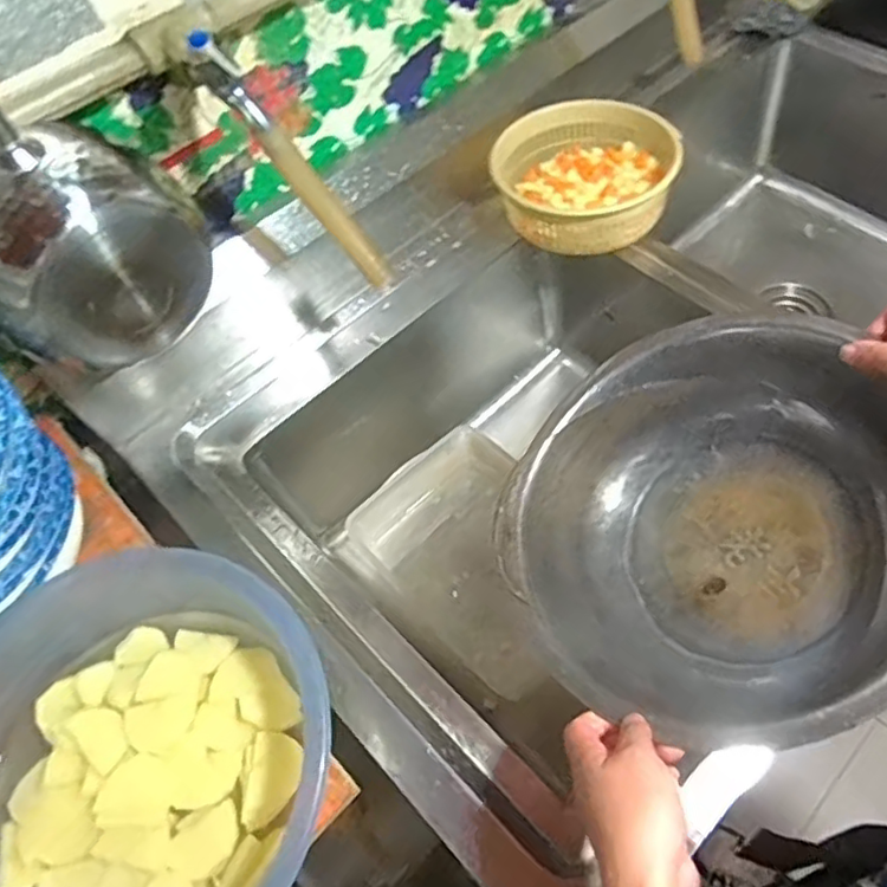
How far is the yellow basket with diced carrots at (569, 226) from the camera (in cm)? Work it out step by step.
Edge pixels: (487, 165), (683, 165)
True span ~ 22.0 cm
Apparent span = 683 - 487 = 196 px
Focal length ~ 700 px
Depth = focal length * true span / apparent span = 700 * 22.0 / 196 = 78.6 cm
